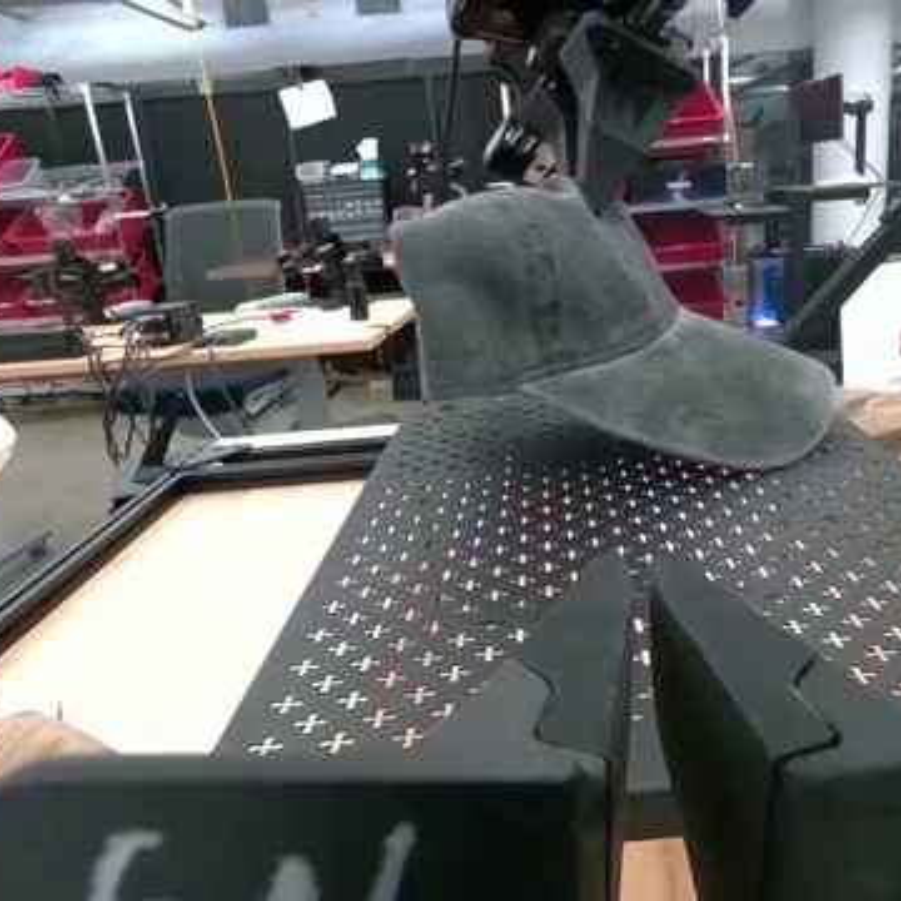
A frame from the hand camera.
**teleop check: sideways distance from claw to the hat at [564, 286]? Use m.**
Looks like 0.013 meters left.

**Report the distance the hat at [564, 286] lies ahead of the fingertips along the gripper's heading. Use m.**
Around 0.214 meters to go.

